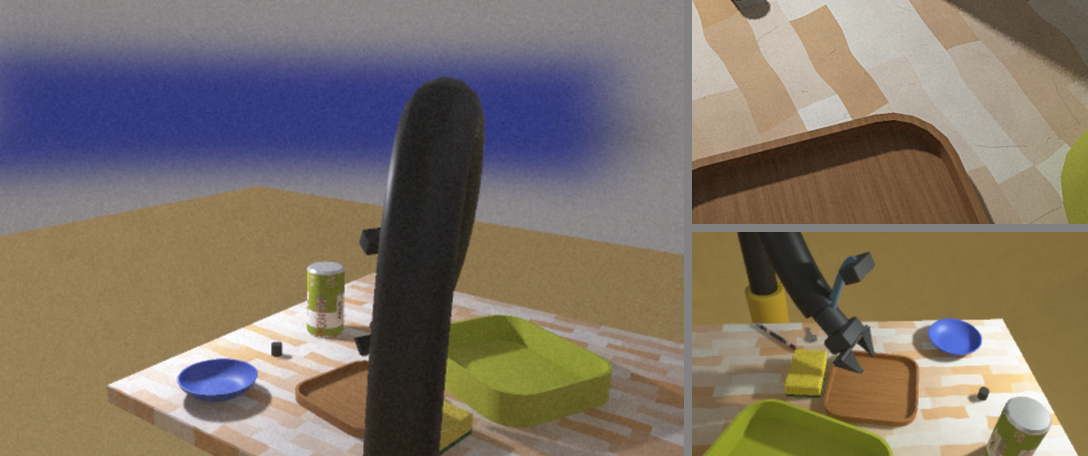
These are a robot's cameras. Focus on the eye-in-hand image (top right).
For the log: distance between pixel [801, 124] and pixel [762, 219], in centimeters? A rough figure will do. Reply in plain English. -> A string stretched from pixel [801, 124] to pixel [762, 219] would measure 6 centimetres.
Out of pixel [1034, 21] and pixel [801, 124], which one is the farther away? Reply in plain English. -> Checking pixel [1034, 21] against pixel [801, 124], the farther from the camera turns out to be pixel [1034, 21].
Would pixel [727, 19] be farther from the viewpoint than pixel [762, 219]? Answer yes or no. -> Yes
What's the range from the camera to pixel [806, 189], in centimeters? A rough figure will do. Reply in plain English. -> Along the camera's viewing axis, pixel [806, 189] is 24 centimetres out.
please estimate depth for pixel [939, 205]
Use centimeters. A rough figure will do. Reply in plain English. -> Pixel [939, 205] is at a depth of 24 centimetres.
